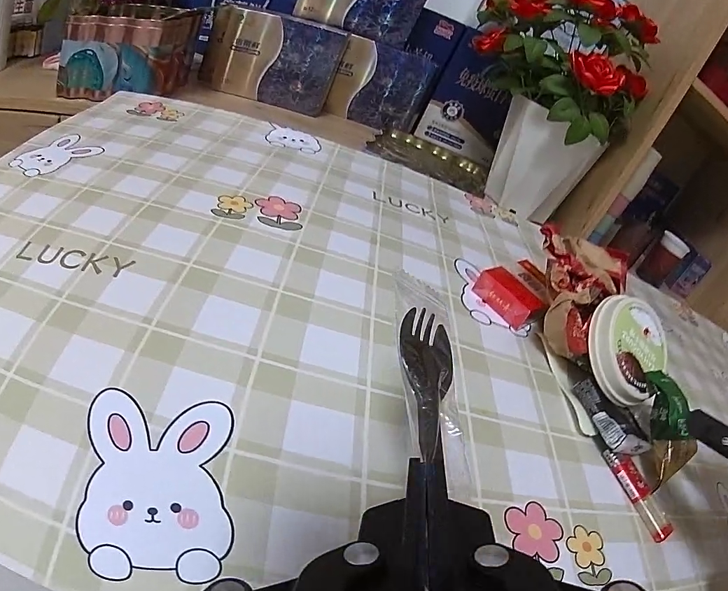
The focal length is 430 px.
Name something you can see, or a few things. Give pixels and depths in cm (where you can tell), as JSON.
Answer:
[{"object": "clear wrapper", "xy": [425, 370]}, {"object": "red box", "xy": [507, 298], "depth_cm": 35.1}, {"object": "round table", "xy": [145, 285], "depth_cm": 24.7}, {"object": "rose pot", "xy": [548, 159], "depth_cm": 59.8}]

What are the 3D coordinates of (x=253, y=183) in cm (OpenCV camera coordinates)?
(-10.6, -10.8, 39.3)

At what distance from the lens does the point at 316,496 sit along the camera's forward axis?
181 millimetres

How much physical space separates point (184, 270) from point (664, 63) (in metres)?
0.74

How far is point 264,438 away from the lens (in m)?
0.20

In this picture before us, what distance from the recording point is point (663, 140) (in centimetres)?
81.5

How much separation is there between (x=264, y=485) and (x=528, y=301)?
10.46 inches

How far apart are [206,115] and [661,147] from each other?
979 millimetres

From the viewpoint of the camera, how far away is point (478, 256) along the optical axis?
43.7 cm

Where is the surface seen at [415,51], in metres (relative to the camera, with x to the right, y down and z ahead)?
(0.081, -0.474, 0.731)

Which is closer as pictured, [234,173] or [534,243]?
[234,173]

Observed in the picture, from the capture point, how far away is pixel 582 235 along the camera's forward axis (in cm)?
64.9

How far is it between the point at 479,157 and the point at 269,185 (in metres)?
0.59

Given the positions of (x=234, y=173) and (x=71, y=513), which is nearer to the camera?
(x=71, y=513)

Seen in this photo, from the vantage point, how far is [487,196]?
0.70 meters

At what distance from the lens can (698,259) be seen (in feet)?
2.42

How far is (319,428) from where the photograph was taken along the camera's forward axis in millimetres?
212

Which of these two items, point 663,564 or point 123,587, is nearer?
point 123,587
